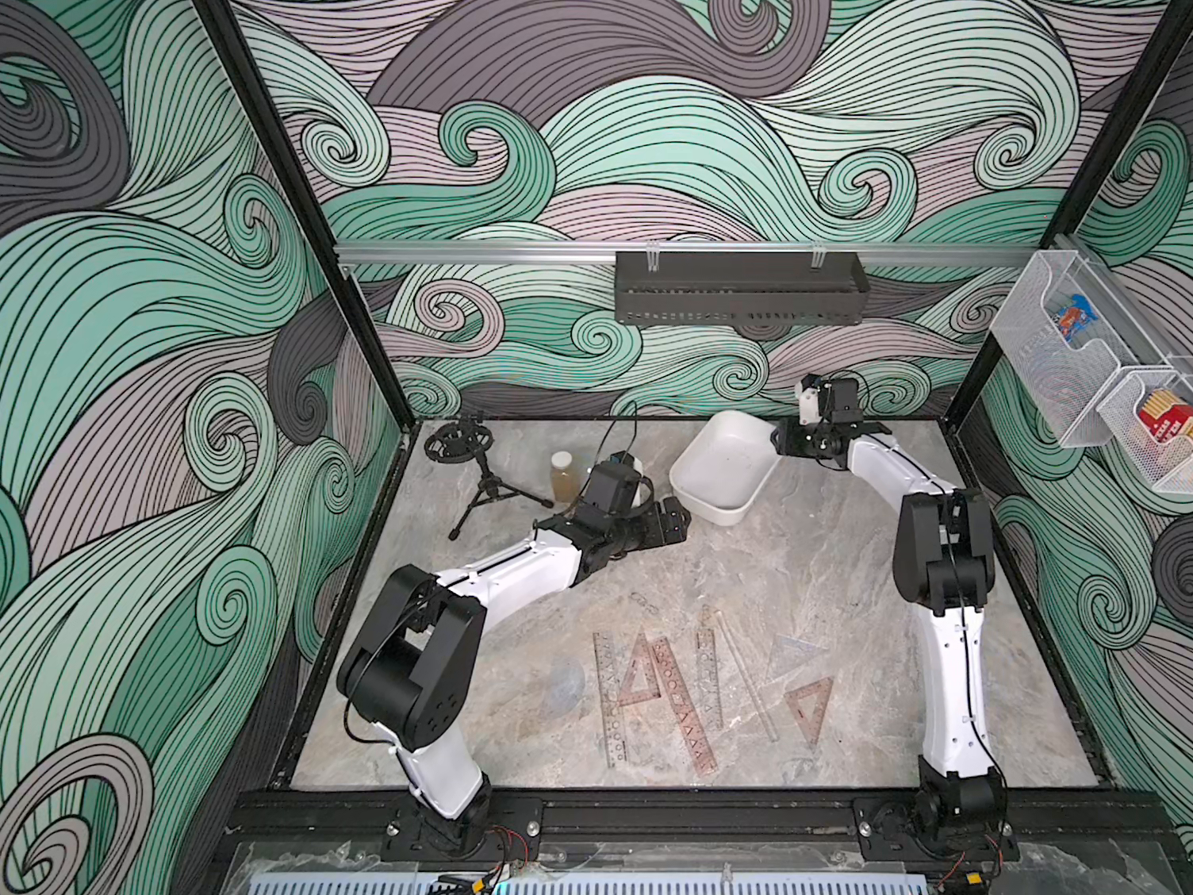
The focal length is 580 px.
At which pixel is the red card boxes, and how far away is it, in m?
(1166, 414), 0.678 m
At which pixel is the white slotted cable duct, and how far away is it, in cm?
(880, 892), 71.2 cm
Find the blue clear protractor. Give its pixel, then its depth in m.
(566, 680), 0.883 m
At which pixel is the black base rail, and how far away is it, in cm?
(258, 816), 76.3 cm
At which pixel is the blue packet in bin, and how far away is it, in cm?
(1079, 311), 85.1 cm
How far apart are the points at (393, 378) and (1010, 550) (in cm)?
125.5
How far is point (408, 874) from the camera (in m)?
0.721
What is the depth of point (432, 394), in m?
1.243
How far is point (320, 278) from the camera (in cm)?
97.3
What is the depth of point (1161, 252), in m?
0.769
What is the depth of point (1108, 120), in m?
0.821
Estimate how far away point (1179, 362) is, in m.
0.719
